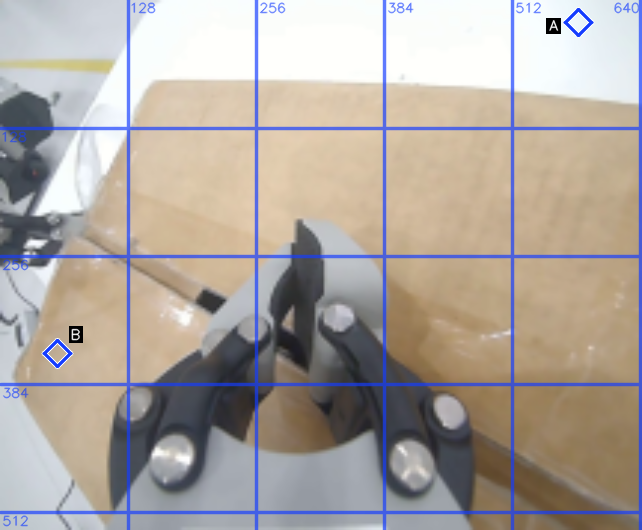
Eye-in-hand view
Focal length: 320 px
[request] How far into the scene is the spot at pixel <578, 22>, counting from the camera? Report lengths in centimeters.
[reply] 26.0 centimeters.
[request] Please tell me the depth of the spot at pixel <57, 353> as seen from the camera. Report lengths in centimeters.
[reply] 18.5 centimeters.
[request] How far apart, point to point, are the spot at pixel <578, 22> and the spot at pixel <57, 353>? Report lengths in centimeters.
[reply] 48.4 centimeters.
